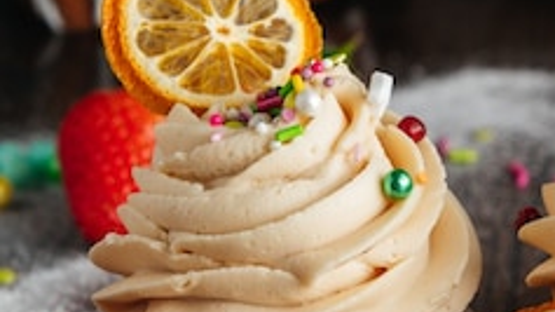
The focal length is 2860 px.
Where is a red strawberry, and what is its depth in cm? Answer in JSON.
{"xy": [101, 156], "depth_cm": 60.7}
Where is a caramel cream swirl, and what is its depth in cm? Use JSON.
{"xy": [293, 240], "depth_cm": 48.2}
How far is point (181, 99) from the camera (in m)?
0.51
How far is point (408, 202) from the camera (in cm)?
49.5
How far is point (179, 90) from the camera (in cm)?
51.3
